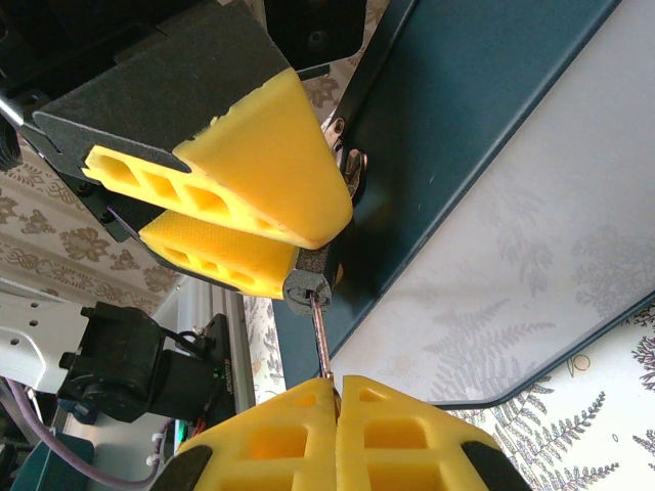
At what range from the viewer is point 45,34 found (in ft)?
0.33

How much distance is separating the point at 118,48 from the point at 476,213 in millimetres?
105

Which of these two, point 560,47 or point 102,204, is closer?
point 560,47

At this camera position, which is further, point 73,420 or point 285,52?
point 73,420

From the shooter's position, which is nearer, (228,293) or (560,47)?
(560,47)

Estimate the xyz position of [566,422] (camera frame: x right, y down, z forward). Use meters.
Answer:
(0.109, 0.083, 0.183)

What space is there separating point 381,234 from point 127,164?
7.1 cm

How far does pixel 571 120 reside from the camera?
3.40 inches

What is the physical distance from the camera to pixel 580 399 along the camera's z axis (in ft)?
0.60

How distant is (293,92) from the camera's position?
93 mm

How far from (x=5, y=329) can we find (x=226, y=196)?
12.92 inches

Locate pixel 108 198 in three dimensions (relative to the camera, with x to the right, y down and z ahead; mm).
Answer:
(-74, -15, 132)

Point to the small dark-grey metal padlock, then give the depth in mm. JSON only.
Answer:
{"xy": [309, 285], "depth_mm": 102}

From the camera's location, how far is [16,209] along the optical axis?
1.899 feet

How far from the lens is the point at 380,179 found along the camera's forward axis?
0.13 metres

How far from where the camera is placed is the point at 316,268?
97mm

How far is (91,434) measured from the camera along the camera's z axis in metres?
0.67

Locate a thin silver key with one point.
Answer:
[320, 343]
